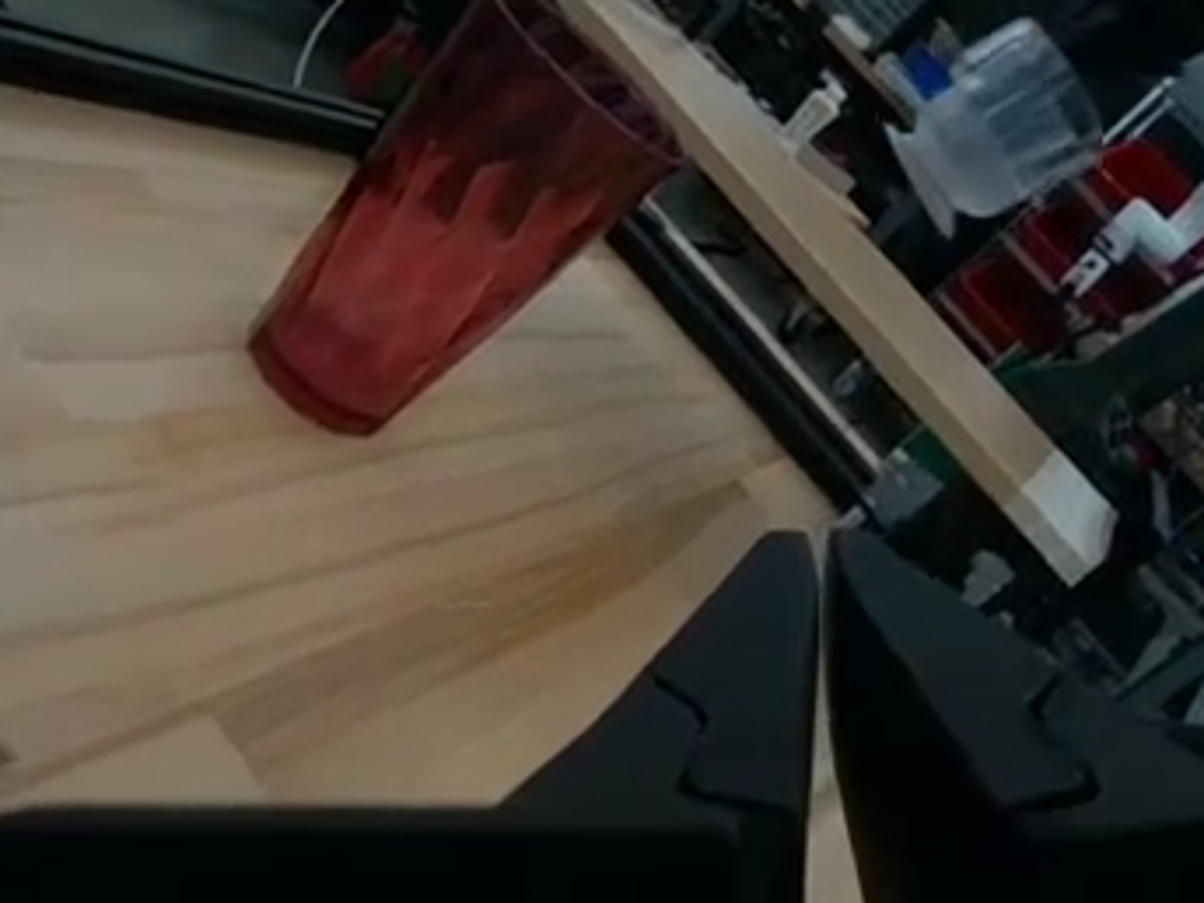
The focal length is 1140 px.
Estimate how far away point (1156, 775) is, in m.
0.061
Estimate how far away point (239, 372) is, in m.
0.403
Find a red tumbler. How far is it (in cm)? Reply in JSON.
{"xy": [526, 152], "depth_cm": 36.7}
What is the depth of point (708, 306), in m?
0.856
